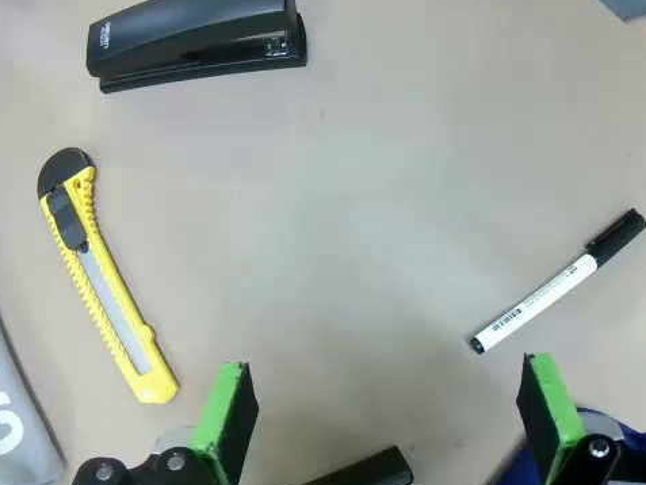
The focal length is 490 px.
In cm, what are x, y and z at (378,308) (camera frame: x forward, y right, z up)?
(25.0, 2.9, -3.4)

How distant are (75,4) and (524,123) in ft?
0.96

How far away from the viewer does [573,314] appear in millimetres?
255

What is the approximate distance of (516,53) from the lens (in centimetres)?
27.2

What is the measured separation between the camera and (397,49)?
26.8 centimetres

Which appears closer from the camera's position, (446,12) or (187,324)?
(187,324)

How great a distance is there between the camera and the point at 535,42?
0.27 metres

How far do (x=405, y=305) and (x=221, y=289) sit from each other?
96mm

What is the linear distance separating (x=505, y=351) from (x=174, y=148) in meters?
0.21

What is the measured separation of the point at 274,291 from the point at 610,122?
0.23 metres

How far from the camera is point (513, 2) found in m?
0.28

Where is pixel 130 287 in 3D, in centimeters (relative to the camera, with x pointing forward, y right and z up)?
(24.6, -10.2, -2.4)

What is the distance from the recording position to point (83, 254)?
0.24 meters

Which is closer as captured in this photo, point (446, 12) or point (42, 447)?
point (42, 447)

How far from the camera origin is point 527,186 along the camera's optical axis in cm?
26.2

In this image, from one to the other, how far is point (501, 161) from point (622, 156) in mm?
90

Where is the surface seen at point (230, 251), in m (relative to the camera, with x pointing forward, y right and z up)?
(0.250, -0.048, -0.005)

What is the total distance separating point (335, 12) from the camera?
0.882 ft

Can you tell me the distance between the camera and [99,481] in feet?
0.29
